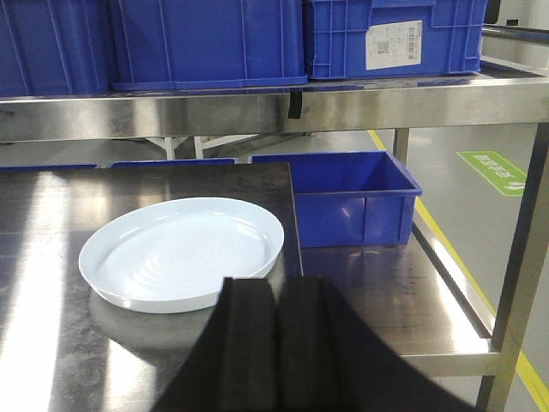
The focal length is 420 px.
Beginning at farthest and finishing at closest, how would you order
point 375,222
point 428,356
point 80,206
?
point 375,222 → point 428,356 → point 80,206

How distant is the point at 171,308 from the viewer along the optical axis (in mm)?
319

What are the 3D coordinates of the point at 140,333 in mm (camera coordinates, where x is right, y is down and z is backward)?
(-97, 103, -310)

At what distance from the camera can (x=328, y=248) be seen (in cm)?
114.8

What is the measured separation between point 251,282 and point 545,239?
0.729 meters

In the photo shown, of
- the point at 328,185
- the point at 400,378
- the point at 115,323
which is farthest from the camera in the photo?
the point at 328,185

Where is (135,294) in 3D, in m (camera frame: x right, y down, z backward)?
(-0.114, 0.085, -0.350)

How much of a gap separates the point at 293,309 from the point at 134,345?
237mm

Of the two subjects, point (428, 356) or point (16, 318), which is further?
point (428, 356)

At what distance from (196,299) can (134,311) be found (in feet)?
0.178

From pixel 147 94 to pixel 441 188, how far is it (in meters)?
1.764

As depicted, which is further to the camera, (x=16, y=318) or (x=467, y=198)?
(x=467, y=198)

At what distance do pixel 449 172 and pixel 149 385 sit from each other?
2.205 m

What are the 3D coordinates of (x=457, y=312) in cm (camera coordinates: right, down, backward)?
(38.7, 25.3, -90.1)

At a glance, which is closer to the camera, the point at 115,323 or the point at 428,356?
the point at 115,323

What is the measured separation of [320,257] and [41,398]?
0.893 metres

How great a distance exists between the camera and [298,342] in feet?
0.296

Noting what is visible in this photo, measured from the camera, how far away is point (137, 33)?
73.1 centimetres

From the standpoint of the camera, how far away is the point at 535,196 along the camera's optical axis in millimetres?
656

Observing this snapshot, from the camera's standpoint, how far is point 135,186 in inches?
22.30

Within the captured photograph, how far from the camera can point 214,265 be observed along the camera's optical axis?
1.257 feet

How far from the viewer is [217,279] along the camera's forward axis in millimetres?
363

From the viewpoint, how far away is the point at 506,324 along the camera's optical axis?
2.486ft
